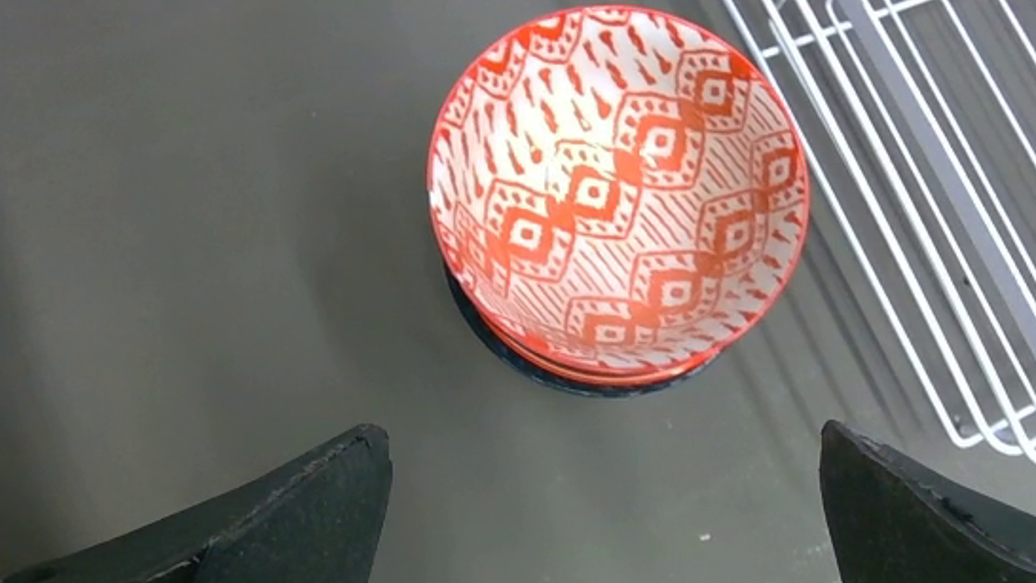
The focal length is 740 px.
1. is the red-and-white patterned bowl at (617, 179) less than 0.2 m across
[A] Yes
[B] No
[A]
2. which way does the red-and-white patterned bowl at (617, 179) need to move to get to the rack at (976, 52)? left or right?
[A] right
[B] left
[A]
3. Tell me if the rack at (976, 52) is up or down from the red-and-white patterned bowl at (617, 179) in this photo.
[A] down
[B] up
[B]
